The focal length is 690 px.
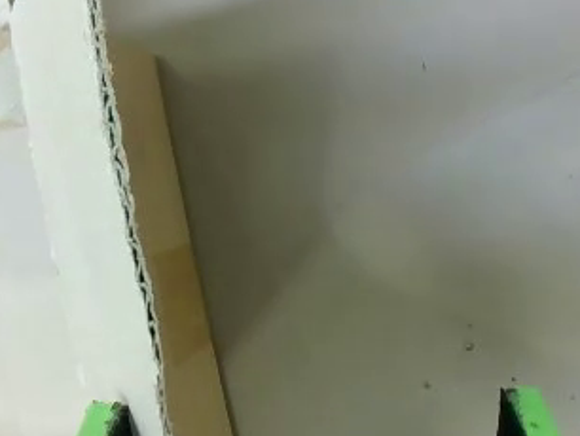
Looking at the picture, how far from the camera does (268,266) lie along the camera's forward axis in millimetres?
305

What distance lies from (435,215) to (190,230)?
11.0 centimetres

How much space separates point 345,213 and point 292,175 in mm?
28

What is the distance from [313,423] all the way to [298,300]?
2.33 inches

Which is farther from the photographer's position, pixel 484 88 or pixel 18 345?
pixel 18 345

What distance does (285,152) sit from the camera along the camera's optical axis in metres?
0.30

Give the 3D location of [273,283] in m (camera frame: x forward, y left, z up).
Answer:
(0.305, 0.007, -0.029)

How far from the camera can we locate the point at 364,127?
0.942 ft

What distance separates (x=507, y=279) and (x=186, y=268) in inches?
5.50

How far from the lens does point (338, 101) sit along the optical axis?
0.29m

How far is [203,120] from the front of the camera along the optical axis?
12.02 inches

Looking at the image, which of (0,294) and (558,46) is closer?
(558,46)

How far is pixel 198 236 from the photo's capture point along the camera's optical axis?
1.023 ft

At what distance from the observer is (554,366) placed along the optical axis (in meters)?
0.28

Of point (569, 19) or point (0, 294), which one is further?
point (0, 294)

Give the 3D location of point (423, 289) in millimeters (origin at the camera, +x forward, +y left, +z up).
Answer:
(288, -57, -30)

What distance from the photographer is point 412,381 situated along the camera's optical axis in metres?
0.29

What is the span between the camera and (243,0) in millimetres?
294

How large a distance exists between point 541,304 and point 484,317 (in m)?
0.03

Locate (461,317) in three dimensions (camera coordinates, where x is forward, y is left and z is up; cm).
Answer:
(28.6, -7.3, -4.2)

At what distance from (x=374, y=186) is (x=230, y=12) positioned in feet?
0.33
